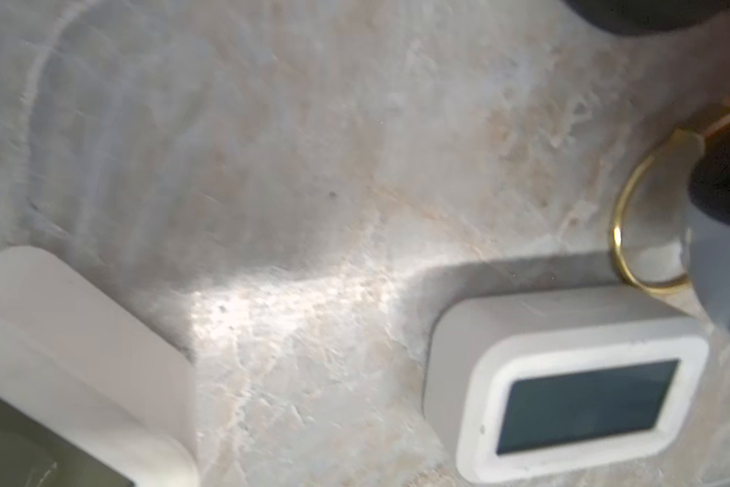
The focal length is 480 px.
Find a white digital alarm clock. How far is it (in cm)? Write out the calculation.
Pixel: (562, 377)
Endpoints: (424, 396), (703, 369)
Apparent size = √((703 − 424)² + (396 − 369)²) = 280 px
Physical size ≈ 9.3 cm
Distance = focal length × physical size / apparent size = 480 × 9.3 / 280 = 15.9 cm
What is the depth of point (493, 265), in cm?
16.7
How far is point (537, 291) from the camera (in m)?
0.174
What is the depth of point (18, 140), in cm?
12.3
